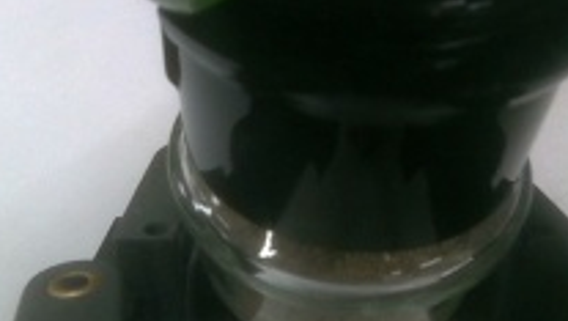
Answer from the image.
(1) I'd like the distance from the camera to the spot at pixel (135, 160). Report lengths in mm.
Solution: Roughly 187 mm from the viewpoint.
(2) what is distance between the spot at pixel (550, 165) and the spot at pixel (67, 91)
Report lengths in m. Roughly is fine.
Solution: About 0.17 m apart.
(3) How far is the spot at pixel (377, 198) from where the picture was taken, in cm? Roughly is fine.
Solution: 6 cm.
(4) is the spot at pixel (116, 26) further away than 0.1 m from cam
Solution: Yes
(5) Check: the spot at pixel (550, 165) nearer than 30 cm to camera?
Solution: Yes
